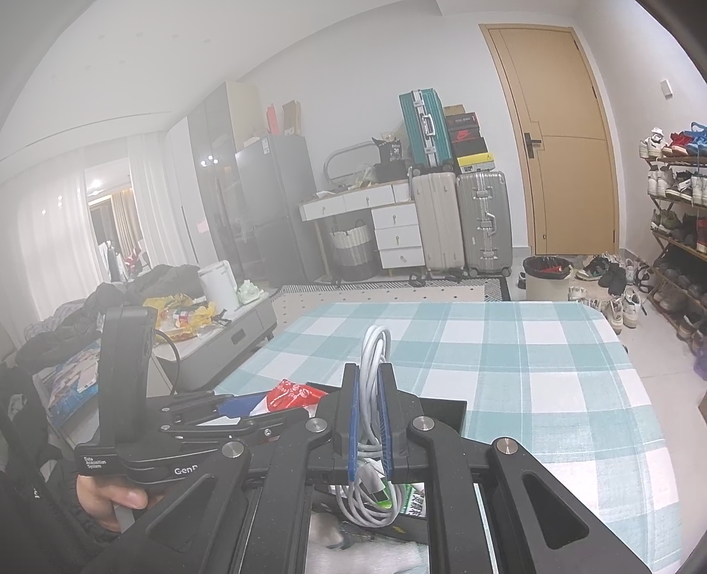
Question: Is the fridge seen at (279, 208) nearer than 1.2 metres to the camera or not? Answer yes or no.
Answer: No

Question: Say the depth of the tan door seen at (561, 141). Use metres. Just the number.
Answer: 1.53

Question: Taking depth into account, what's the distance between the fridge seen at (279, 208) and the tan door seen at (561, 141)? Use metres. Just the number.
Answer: 2.62

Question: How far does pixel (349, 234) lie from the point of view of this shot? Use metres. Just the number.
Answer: 2.22

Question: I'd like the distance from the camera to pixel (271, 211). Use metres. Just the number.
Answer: 2.34

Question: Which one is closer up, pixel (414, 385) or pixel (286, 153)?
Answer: pixel (414, 385)

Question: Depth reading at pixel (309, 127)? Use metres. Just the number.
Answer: 2.27

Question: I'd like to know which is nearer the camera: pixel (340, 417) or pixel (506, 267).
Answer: pixel (340, 417)

